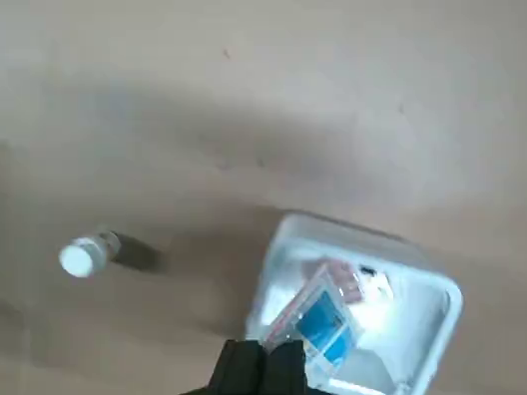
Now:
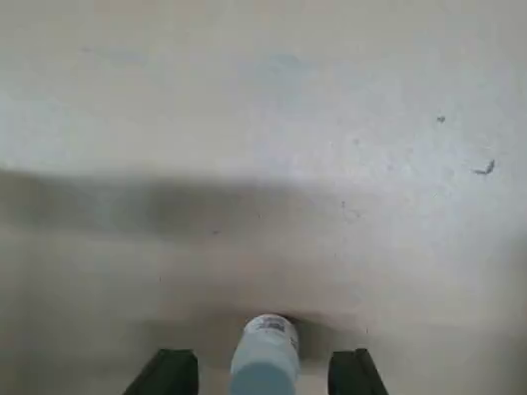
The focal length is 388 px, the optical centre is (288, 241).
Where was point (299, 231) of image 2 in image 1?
[128, 192]
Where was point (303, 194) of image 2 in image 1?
[130, 172]
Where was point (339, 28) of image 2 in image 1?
[153, 85]
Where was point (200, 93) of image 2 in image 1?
[77, 109]
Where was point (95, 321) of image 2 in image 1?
[17, 224]
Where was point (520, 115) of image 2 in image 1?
[248, 147]
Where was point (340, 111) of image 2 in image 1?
[152, 130]
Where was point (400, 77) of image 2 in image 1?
[185, 117]
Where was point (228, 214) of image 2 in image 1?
[90, 177]
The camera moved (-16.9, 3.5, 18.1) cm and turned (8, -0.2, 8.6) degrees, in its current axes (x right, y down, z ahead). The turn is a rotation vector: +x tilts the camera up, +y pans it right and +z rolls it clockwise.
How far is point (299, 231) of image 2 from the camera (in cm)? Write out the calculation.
Same point in image 1: (128, 192)
Lens distortion: small
With the camera's turn undone = (128, 192) rotated by (-8, 0.2, -8.6) degrees = (129, 270)
Shift in x = 129 - 299 = -170 px
Pixels from centre = 129 - 288 = -159 px
Depth = (focal length * move right - pixels from centre * move ahead) / shift = (388 * (-16.9) - (-159) * 18.1) / (-170) = (-6557.2 - (-2877.9)) / (-170) = -3679.3 / (-170) = 21.6 cm
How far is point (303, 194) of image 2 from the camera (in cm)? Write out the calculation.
Same point in image 1: (130, 172)
Lens distortion: small
With the camera's turn undone = (130, 172) rotated by (-8, 0.2, -8.6) degrees = (129, 251)
Shift in x = 129 - 303 = -174 px
Pixels from centre = 129 - 288 = -159 px
Depth = (focal length * move right - pixels from centre * move ahead) / shift = (388 * (-16.9) - (-159) * 18.1) / (-174) = (-6557.2 - (-2877.9)) / (-174) = -3679.3 / (-174) = 21.1 cm
